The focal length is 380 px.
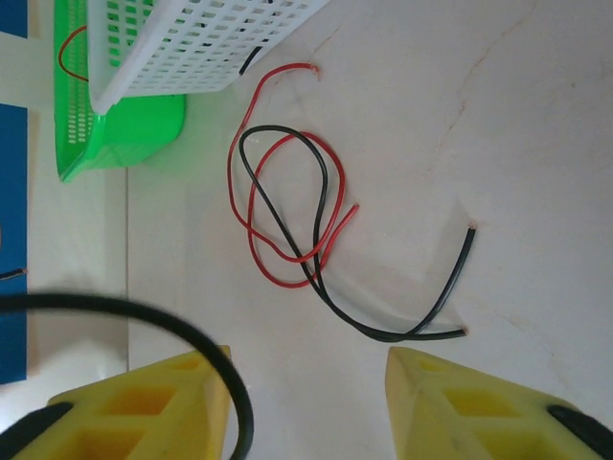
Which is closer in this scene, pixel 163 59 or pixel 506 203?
pixel 506 203

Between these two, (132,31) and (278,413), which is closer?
(278,413)

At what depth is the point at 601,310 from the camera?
0.437 ft

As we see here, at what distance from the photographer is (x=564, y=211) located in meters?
0.142

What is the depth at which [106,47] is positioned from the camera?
31.1cm

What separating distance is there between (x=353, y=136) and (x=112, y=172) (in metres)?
0.561

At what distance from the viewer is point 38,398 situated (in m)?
0.571

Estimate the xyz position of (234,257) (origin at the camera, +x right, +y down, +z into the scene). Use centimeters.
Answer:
(-6.2, 2.4, 33.4)

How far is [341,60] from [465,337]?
17.4 cm

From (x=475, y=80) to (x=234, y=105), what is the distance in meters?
0.223

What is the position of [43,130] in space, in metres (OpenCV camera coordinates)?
(-0.410, -0.156, 0.586)

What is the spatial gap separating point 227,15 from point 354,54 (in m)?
0.076

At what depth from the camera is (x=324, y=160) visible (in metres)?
0.244

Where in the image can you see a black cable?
(145, 310)

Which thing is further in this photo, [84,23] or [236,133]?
[84,23]

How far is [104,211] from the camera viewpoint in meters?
0.640

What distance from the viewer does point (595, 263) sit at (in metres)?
0.134

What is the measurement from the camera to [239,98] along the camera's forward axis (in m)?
0.328
